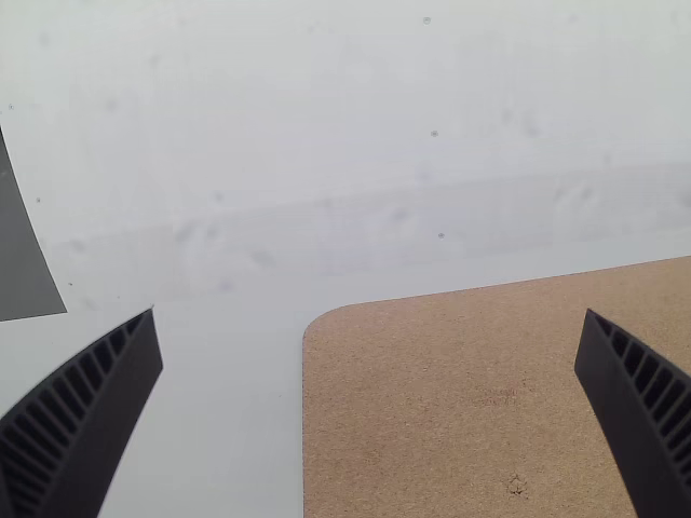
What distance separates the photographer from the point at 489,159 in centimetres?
75.9

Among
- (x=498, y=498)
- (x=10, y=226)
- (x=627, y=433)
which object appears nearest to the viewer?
(x=627, y=433)

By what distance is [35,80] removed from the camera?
628 mm

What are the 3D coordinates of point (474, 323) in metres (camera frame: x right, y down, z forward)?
(0.075, 0.039, 0.429)

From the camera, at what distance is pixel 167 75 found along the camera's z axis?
0.656 m

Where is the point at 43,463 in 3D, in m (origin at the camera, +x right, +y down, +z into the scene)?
(-0.054, 0.032, 0.078)

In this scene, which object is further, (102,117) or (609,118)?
(609,118)

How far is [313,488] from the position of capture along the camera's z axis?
324mm

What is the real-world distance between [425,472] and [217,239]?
55.4cm

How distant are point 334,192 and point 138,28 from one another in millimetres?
341

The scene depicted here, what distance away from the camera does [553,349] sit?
1.298ft

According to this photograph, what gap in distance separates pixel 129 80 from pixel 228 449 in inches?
19.94

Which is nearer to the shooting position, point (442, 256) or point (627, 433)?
point (627, 433)

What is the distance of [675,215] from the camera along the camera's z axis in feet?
2.738

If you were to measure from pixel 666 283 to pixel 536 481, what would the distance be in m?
0.229

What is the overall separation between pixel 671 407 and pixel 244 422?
32.4 centimetres

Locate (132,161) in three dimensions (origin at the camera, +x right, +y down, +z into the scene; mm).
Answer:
(-317, -143, 718)

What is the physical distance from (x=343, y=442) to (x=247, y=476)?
63 mm

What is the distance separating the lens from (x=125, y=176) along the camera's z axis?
730mm

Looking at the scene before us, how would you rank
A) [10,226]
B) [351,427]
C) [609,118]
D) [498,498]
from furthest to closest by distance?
[10,226], [609,118], [351,427], [498,498]

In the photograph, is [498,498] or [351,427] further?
[351,427]

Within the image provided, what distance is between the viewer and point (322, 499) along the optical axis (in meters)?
0.317

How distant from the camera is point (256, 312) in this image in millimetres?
471
